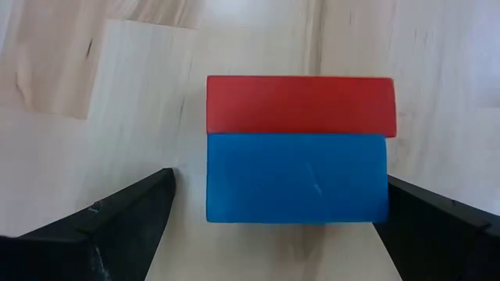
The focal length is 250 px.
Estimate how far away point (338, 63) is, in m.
0.118
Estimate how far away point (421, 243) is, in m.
0.076
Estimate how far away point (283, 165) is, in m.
0.084
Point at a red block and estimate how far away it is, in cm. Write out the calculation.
Pixel: (300, 104)
Edge pixels: (206, 103), (394, 107)
Size in pixels = sqrt((394 - 206)^2 + (107 - 103)^2) = 188 px
Actual size ≈ 7.4 cm
Depth = focal length * actual size / size in pixels = 250 * 7.4 / 188 = 9.8 cm
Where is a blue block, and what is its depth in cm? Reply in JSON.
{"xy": [297, 178], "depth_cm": 8.3}
